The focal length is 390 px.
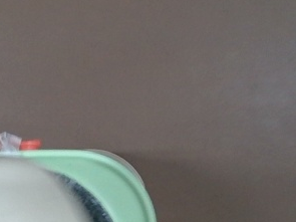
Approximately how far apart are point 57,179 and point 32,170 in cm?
1.2

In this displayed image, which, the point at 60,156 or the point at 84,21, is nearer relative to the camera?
the point at 60,156

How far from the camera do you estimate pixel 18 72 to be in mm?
431

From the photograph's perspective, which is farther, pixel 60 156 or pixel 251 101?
pixel 251 101

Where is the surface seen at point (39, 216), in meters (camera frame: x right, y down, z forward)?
(-0.049, 0.047, 0.168)

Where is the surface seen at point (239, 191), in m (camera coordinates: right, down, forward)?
(0.101, 0.089, 0.427)

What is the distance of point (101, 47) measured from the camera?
0.436 metres

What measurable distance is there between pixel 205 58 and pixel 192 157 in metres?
0.110

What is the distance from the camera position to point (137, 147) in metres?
0.428

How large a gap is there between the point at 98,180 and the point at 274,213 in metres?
0.259

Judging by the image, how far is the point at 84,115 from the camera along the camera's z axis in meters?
0.429

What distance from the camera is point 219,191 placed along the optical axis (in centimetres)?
42.6

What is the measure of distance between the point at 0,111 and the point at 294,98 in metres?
0.328

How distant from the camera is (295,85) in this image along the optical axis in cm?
43.8

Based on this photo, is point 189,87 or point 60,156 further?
point 189,87

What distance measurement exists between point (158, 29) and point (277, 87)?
0.483 ft

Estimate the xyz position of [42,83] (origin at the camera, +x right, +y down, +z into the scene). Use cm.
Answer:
(-11.8, -3.0, 43.1)

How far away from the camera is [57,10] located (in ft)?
1.436

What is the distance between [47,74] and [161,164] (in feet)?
0.528

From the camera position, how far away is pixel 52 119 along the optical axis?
428 mm

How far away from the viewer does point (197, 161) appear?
1.406 feet
